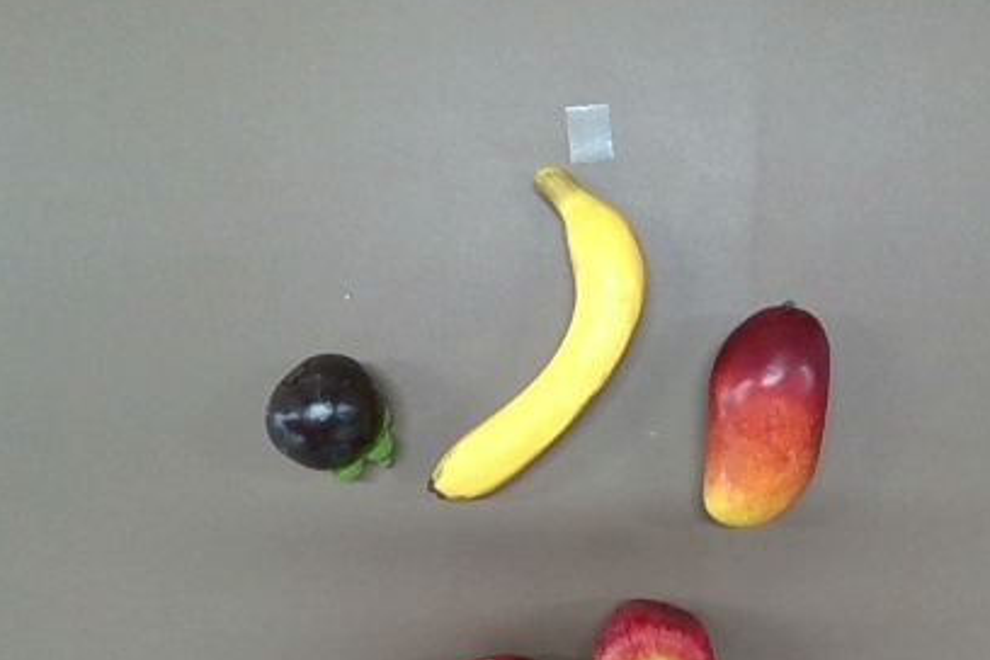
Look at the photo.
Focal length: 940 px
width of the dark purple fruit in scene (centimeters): 6.3
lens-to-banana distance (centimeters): 50.9
